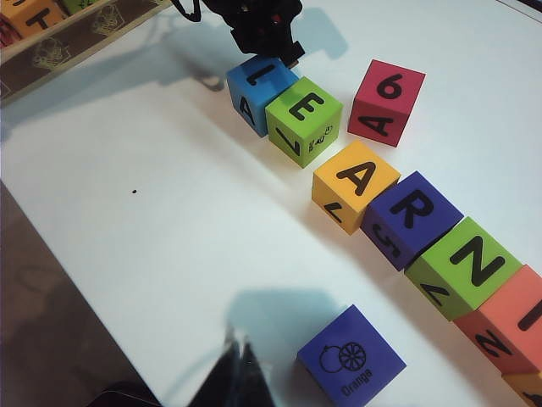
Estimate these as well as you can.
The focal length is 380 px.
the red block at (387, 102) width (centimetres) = 5
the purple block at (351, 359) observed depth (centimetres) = 26
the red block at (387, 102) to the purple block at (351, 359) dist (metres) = 0.22
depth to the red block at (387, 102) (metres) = 0.34
